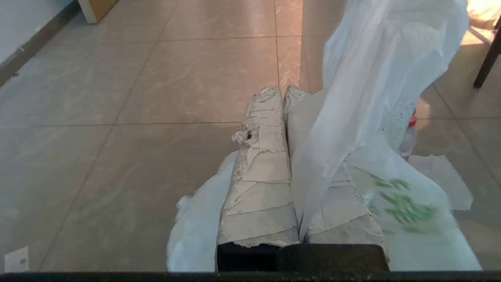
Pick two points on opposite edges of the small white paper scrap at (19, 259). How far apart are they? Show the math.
True size ≈ 6.1 cm
Edge pixels: (4, 260), (29, 259)
Size in pixels = sqrt((29 - 4)^2 + (260 - 259)^2) = 25 px
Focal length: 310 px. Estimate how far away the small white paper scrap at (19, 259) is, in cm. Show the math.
Depth = focal length * true size / size in pixels = 310 * 6.1 / 25 = 75.6 cm
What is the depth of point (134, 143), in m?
1.056
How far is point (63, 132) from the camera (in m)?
1.114
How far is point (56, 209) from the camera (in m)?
0.880
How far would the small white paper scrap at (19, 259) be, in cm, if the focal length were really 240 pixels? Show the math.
Depth = focal length * true size / size in pixels = 240 * 6.1 / 25 = 58.6 cm
